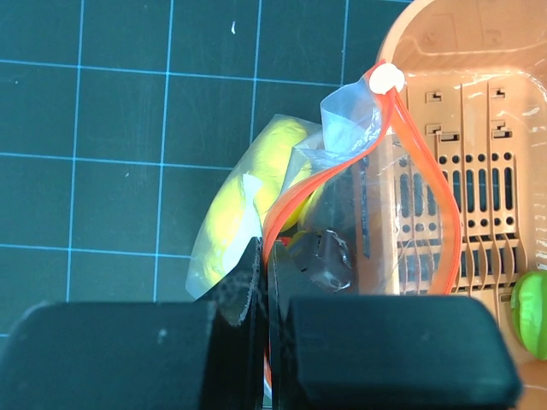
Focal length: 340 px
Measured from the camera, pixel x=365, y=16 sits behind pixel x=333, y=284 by 14.9 cm.
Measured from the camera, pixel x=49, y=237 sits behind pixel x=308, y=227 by 9.8 cm.
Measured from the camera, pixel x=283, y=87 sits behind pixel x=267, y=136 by 5.8 cm.
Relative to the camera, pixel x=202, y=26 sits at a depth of 39.2 cm.
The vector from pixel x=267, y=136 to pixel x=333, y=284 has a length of 16.6 cm.
